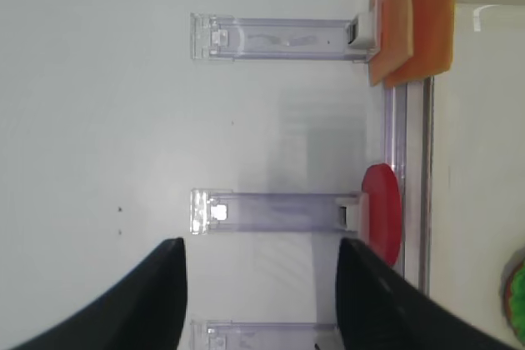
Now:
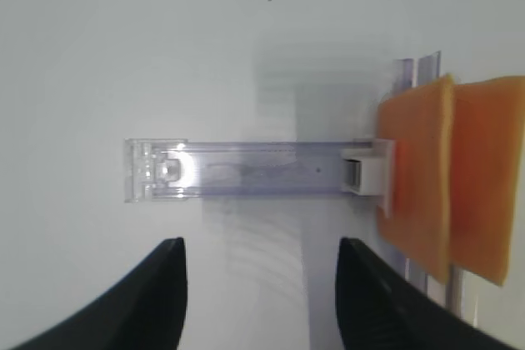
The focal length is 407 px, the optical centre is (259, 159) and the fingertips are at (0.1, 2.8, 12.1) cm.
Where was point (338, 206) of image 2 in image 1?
[343, 71]
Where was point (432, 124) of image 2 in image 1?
out of view
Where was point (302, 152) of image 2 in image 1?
[316, 29]
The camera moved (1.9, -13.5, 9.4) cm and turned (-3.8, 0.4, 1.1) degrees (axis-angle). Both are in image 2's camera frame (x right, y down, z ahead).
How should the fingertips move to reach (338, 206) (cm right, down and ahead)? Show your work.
Match in image 1: (343, 71)
Lens distortion: small
Without the rotation = (343, 71) rotated by (3.8, -0.4, -1.1) degrees = (339, 41)
Disparity in y = 41 - 206 = -165 px
Pixels from centre = 41 - 159 = -118 px
Depth = (focal length · move down - pixels from centre · move ahead) / disparity = (407 · (-13.5) - (-118) · 9.4) / (-165) = (-5494.5 - (-1109.2)) / (-165) = -4385.3 / (-165) = 26.6 cm
Right of the camera = (x - centre x) · depth / focal length = (338 - 259) · 26.6 / 407 = 5.2 cm
Down from the camera = (y - centre y) · depth / focal length = (206 - 159) · 26.6 / 407 = 3.1 cm
From the fingertips = (right, down, depth) - fingertips = (5.2, 3.1, 26.6) - (0.1, 2.8, 12.1) = (5.1, 0.3, 14.5) cm
If I closed now, would that point be between the fingertips? no
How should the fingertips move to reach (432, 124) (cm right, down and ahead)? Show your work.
Match in image 1: out of view, so can't triangulate
Depth ≈ 17.1 cm
Right of the camera = (x - centre x) · depth / focal length = (432 - 259) · 17.1 / 407 = 7.3 cm
Down from the camera = (y - centre y) · depth / focal length = (124 - 159) · 17.1 / 407 = -1.5 cm
From the fingertips = (right, down, depth) - fingertips = (7.3, -1.5, 17.1) - (0.1, 2.8, 12.1) = (7.2, -4.3, 5.0) cm
If I closed now, would that point be between the fingertips? no
